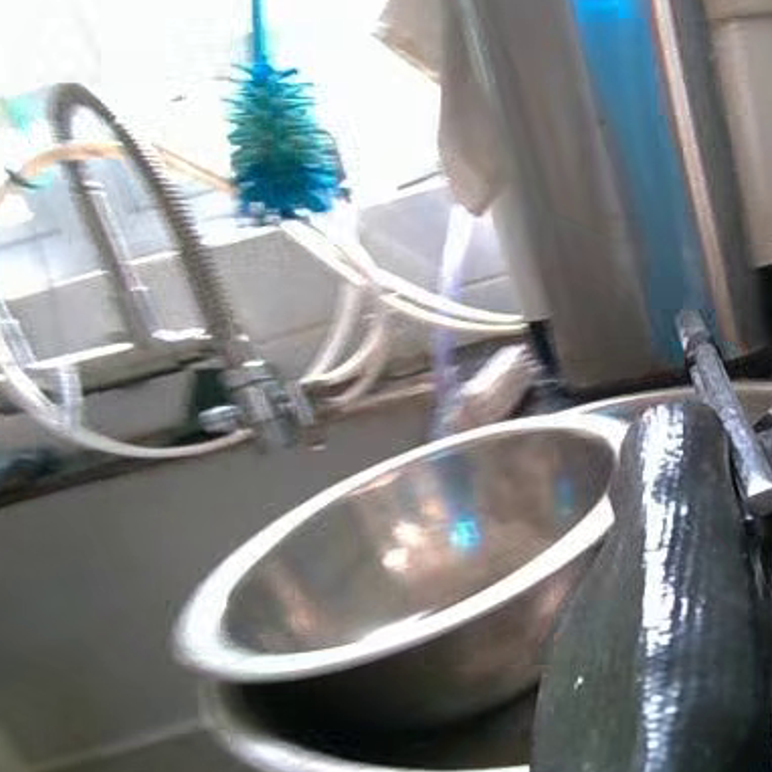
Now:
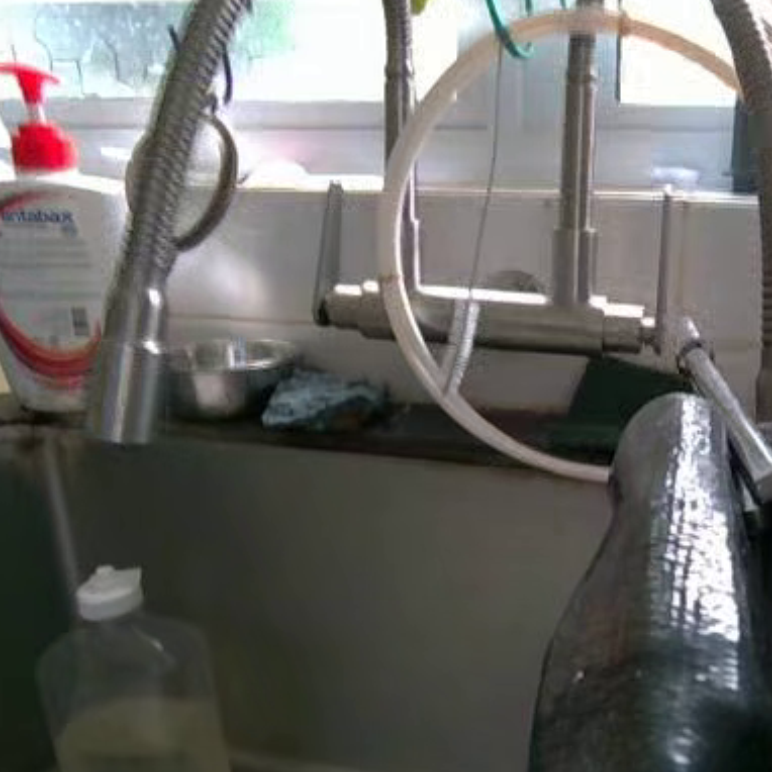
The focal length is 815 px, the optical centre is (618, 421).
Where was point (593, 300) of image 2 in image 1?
[156, 334]
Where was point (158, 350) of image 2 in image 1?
out of view
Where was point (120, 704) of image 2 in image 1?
out of view
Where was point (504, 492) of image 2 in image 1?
[153, 485]
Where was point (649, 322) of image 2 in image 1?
[208, 336]
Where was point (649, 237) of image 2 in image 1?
[186, 280]
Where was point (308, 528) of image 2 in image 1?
[20, 568]
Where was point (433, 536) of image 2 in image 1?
[118, 536]
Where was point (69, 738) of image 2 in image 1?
out of view
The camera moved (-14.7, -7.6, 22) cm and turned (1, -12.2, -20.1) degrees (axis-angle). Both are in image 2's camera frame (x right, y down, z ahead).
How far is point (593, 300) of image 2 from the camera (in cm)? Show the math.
In image 1: (156, 334)
Lens distortion: small
Without the rotation = (156, 334) rotated by (-1, 12.2, 20.1) degrees = (410, 243)
Shift in x = 410 − 593 = -183 px
Pixels from centre = 410 − 618 = -208 px
Depth = (focal length × move right − pixels from centre × move ahead) / shift = (815 × (-14.7) − (-208) × 22) / (-183) = (-11980.5 − (-4576)) / (-183) = -7404.5 / (-183) = 40.5 cm
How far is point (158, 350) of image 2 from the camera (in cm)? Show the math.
In image 1: out of view, so can't triangulate
Depth by eye ≈ 26.2 cm
